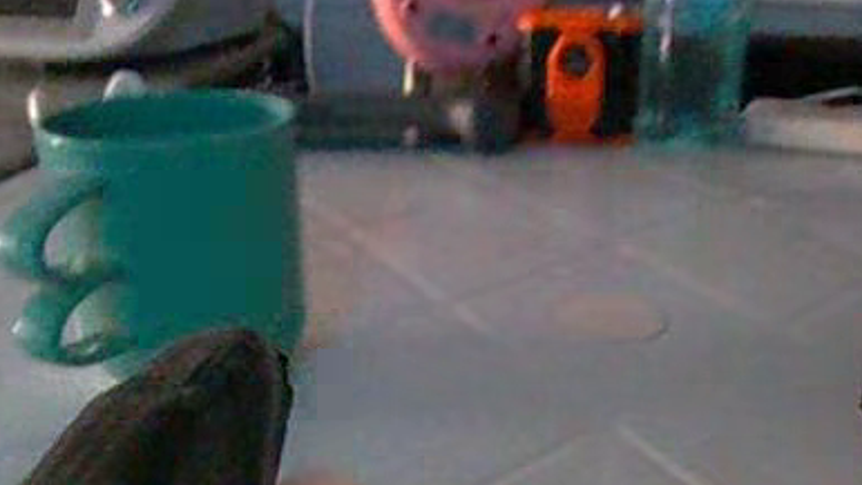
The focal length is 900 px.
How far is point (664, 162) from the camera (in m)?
0.56
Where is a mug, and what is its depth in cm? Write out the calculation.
Position in the image: (173, 226)
Endpoints: (2, 229), (300, 214)
Size in pixels = √((300 - 2)² + (229 - 214)²) = 298 px
Actual size ≈ 8.6 cm
Distance = focal length × actual size / size in pixels = 900 × 8.6 / 298 = 26.0 cm
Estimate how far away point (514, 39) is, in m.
0.63
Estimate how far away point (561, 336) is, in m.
0.35
